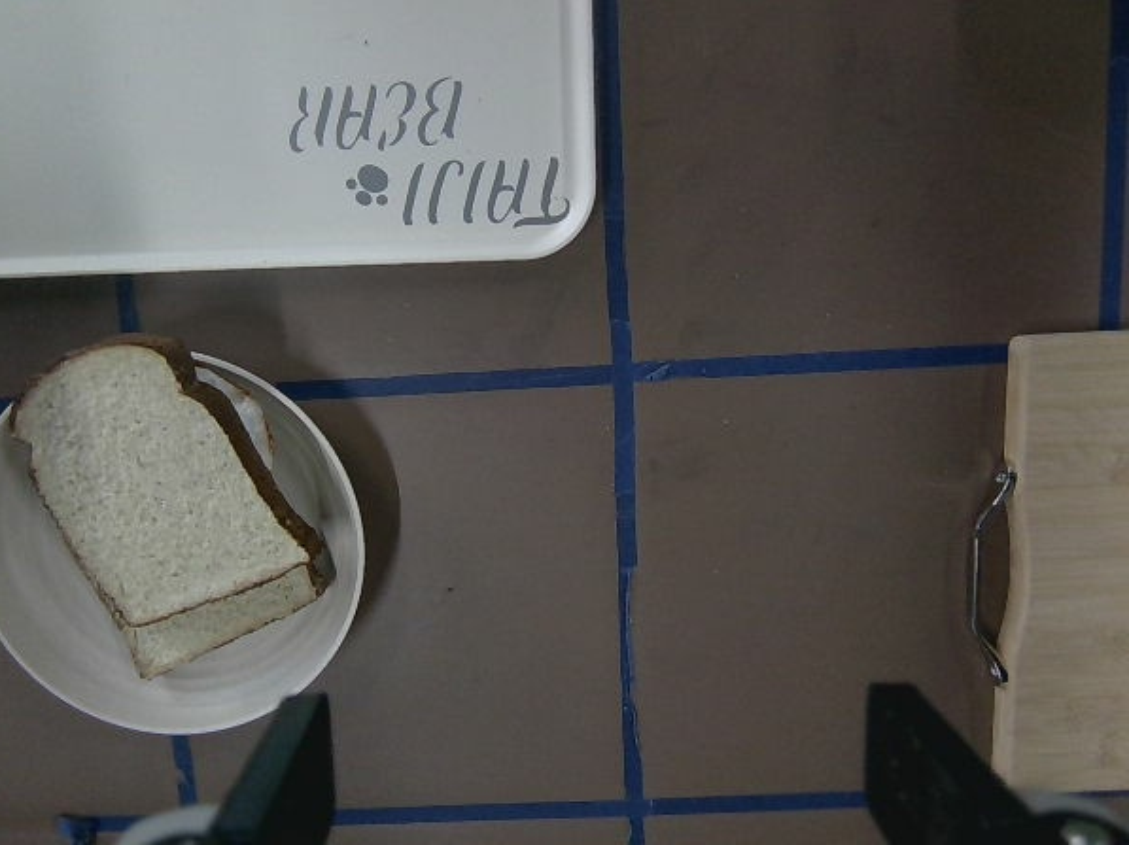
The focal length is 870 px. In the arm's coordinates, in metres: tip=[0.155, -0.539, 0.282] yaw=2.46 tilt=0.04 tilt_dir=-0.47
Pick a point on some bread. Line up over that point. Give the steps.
Bread: pixel (152, 477)
Where the gripper would land: (574, 449)
Gap right in the picture: about -0.202 m
Gap up in the picture: about -0.005 m
Picture right, in the arm's axes = (cos(yaw), sin(yaw)) = (cos(2.46), sin(2.46)) = (-0.777, 0.630)
Picture up, in the arm's axes = (-sin(yaw), cos(yaw)) = (-0.630, -0.777)
Move = gap right * picture right + gap up * picture up = -0.202 * (-0.777, 0.630) + (-0.005) * (-0.630, -0.777) = (0.160, -0.123) m
Target = tip + move = (0.155, -0.539) + (0.160, -0.123) = (0.315, -0.662) m
Distance to move = sqrt(0.160^2 + (-0.123)^2) = 0.202 m
Lined up before moving (within 0.02 m)? 0.202 >= 0.02, so no
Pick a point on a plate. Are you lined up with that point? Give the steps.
Plate: pixel (38, 600)
Where the gripper would land: (574, 449)
Gap right in the picture: about -0.281 m
Gap up in the picture: about -0.075 m
Picture right, in the arm's axes = (cos(yaw), sin(yaw)) = (cos(2.46), sin(2.46)) = (-0.777, 0.630)
Picture up, in the arm's axes = (-sin(yaw), cos(yaw)) = (-0.630, -0.777)
Move = gap right * picture right + gap up * picture up = -0.281 * (-0.777, 0.630) + (-0.075) * (-0.630, -0.777) = (0.266, -0.119) m
Target = tip + move = (0.155, -0.539) + (0.266, -0.119) = (0.421, -0.658) m
Distance to move = sqrt(0.266^2 + (-0.119)^2) = 0.291 m
Lined up (within 0.02 m)? 0.291 >= 0.02, so no
